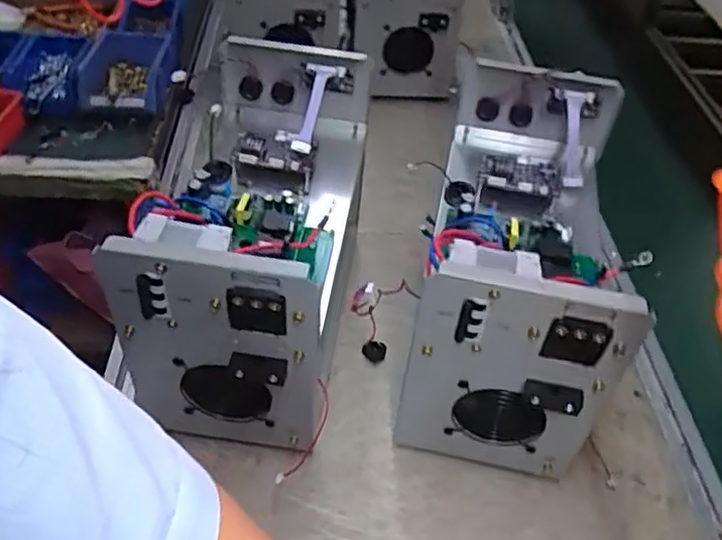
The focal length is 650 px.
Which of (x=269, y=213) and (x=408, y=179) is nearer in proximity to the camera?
(x=269, y=213)

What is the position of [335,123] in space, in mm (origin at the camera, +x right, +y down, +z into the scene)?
(-33, -186, 819)

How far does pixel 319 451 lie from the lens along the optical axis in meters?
0.701

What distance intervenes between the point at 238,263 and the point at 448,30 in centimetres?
72.8

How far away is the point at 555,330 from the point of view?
0.520 metres

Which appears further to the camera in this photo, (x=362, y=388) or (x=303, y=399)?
(x=362, y=388)

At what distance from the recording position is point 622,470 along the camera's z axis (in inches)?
27.49

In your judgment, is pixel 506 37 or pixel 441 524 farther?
pixel 506 37

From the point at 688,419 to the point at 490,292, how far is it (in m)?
0.409

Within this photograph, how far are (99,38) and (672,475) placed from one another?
3.678 ft

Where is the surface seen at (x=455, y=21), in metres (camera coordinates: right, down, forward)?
(0.153, -0.403, 1.048)

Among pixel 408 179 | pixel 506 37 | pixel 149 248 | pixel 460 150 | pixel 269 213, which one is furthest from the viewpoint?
pixel 506 37

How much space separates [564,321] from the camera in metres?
0.513

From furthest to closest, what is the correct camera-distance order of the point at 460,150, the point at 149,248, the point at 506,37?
the point at 506,37 > the point at 460,150 > the point at 149,248

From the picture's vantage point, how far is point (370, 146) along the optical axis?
1.104 m

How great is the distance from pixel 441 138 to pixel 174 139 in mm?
455

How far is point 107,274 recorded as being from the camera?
523 millimetres

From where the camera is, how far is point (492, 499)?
67.0 cm

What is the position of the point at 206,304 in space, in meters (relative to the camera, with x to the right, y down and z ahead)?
(-0.127, 0.029, 0.530)

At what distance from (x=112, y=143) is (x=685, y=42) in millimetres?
1296

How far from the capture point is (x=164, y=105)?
108.5 centimetres

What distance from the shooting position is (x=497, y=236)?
0.635 m

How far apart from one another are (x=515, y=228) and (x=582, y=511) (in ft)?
0.992
